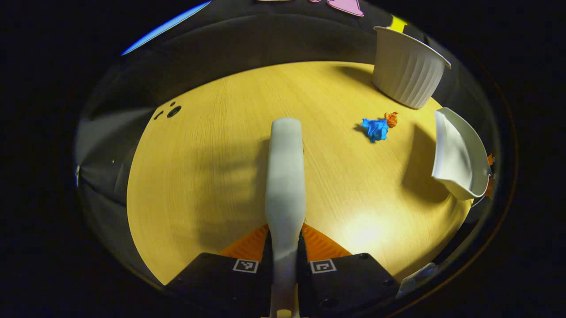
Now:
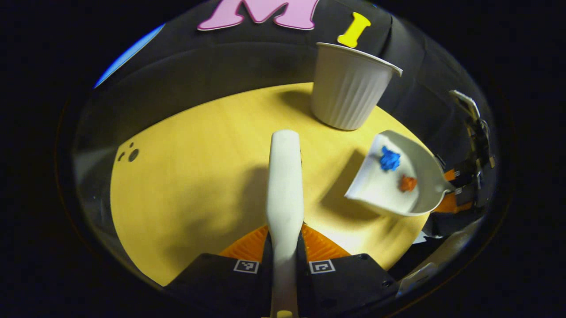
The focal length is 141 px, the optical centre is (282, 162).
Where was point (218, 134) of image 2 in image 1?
[280, 94]
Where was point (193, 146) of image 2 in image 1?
[250, 103]
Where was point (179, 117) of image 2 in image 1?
[230, 81]
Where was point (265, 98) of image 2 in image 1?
[326, 69]
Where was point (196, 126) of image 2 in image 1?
[253, 87]
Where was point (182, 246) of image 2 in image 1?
[215, 219]
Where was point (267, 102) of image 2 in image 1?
[328, 73]
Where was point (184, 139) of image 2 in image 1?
[237, 97]
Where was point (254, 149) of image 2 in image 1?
[325, 110]
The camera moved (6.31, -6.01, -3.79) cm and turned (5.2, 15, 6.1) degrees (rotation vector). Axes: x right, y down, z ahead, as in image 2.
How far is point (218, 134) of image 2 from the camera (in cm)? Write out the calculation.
In image 1: (280, 94)
Lens distortion: too large to triangulate
Depth ≈ 31.1 cm
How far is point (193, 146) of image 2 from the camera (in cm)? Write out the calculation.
In image 1: (250, 103)
Lens distortion: too large to triangulate
Depth ≈ 28.4 cm
